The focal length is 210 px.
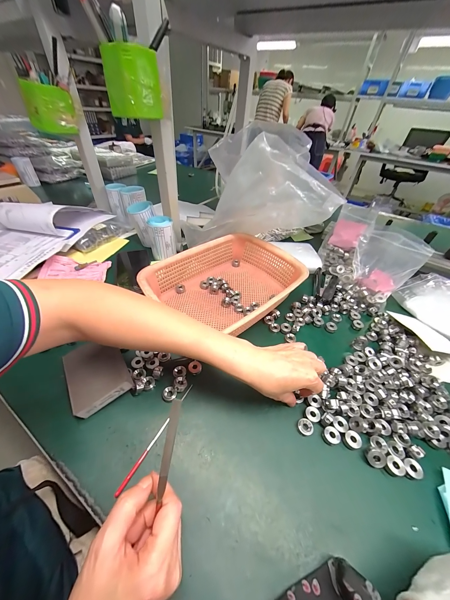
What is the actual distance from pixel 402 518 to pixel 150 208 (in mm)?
676

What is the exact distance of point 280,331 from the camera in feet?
1.304

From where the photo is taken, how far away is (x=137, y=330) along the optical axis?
217 millimetres

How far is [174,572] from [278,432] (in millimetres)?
164

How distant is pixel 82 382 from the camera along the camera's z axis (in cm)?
29.2

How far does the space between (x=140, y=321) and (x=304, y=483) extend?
264 millimetres

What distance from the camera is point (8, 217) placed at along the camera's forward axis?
1.680 ft

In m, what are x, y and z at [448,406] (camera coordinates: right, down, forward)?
(0.321, 0.153, 0.302)

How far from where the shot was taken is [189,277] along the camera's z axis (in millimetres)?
476

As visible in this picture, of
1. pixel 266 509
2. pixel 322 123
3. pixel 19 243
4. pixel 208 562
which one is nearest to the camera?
pixel 208 562

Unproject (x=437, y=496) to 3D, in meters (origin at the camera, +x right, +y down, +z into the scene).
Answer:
(0.242, 0.223, 0.238)

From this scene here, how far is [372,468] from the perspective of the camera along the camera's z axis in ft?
0.846

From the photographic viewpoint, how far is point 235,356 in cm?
23.2

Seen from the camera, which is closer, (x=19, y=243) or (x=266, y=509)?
(x=266, y=509)

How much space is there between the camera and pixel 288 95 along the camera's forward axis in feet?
6.482

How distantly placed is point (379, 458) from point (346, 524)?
8.0 centimetres

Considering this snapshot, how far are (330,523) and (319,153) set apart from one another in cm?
274.3

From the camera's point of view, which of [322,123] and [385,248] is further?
[322,123]

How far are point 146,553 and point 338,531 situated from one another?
0.193 m

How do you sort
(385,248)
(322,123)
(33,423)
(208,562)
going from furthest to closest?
(322,123)
(385,248)
(33,423)
(208,562)

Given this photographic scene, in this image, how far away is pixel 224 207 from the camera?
1.535 ft

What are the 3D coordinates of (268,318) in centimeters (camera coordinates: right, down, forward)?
(8.6, 3.7, 41.5)

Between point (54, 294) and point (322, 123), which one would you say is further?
point (322, 123)
